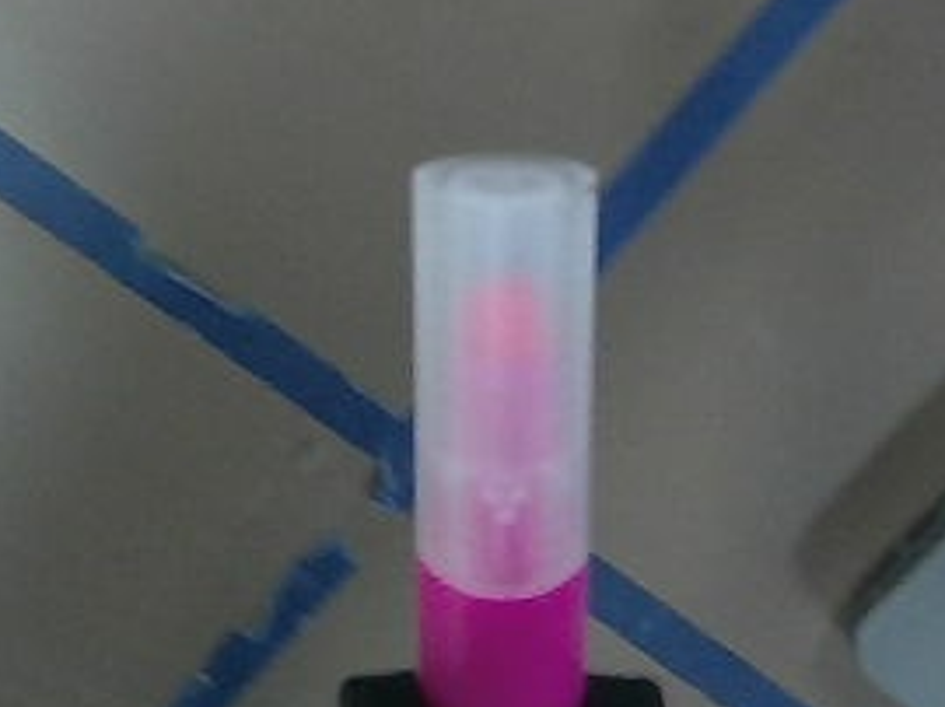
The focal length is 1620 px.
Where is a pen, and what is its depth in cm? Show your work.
Position in the image: (498, 225)
Opposite edges: (421, 593), (586, 593)
Span in pixels = 586 - 421 = 165 px
Physical span ≈ 1.5 cm
Depth = focal length * physical span / span in pixels = 1620 * 1.5 / 165 = 14.7 cm
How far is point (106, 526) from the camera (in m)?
0.30
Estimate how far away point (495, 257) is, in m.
0.14
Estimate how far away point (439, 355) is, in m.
0.15
